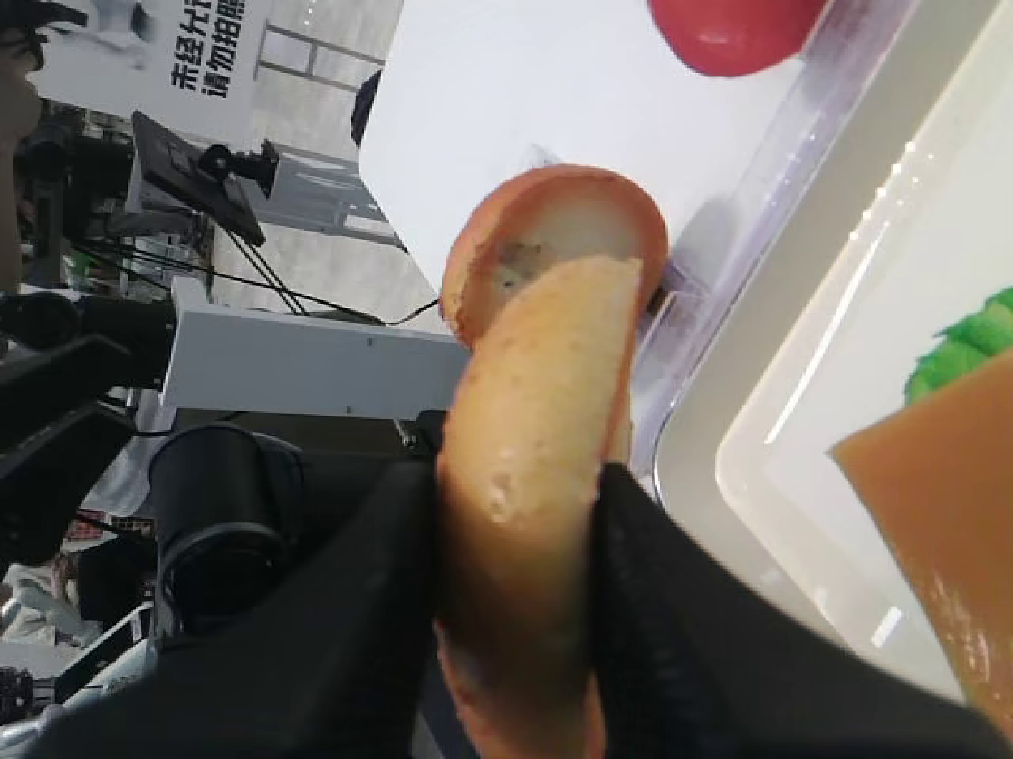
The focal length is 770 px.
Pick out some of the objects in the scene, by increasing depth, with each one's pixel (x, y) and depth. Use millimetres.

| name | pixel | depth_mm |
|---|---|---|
| orange cheese slice | [934, 476] | 174 |
| green lettuce | [980, 336] | 198 |
| white tray | [929, 51] | 236 |
| white tray | [934, 242] | 241 |
| red tomato | [727, 38] | 258 |
| clear plastic container | [853, 38] | 264 |

